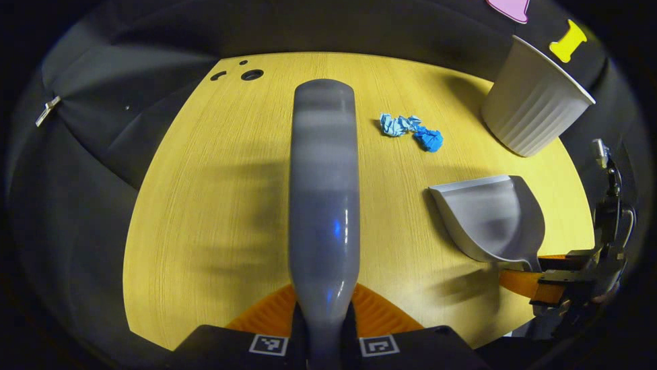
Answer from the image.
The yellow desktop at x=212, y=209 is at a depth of 252 mm.
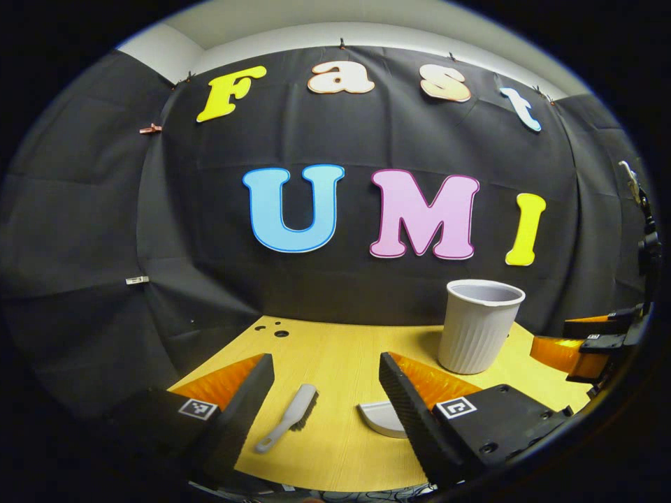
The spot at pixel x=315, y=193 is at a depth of 465 mm.
